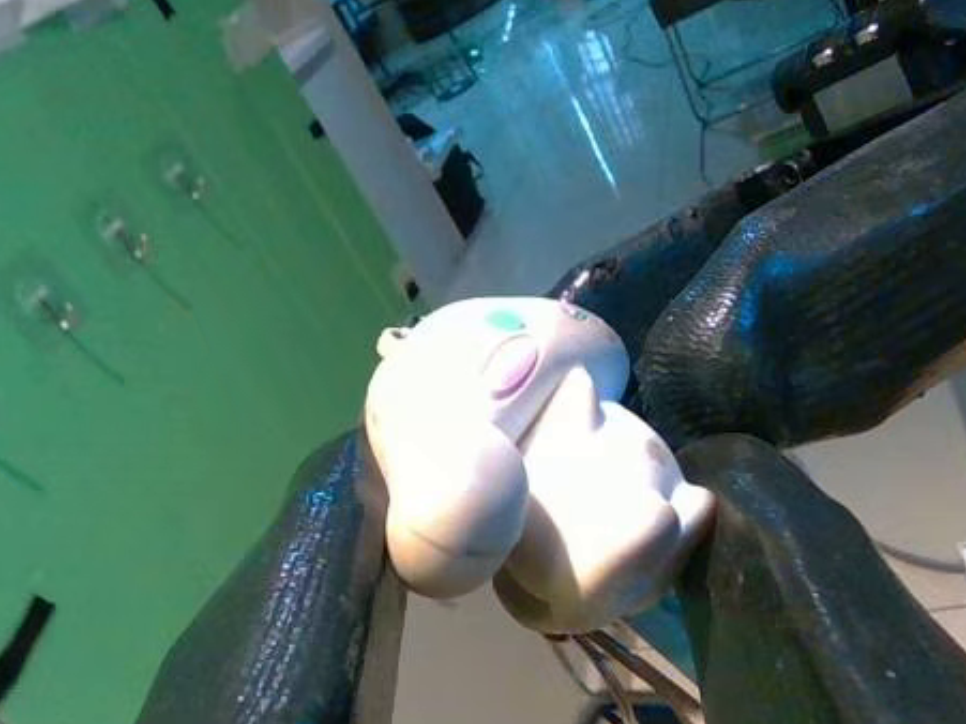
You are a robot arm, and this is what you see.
> the small white figurine charm how wide
In centimetres, please. Roughly is fine. Say it as you would aloud.
three centimetres
> If I'm looking through this camera, how far away is the small white figurine charm, in centimetres? Roughly is fine. Say it as you would aloud.
eight centimetres
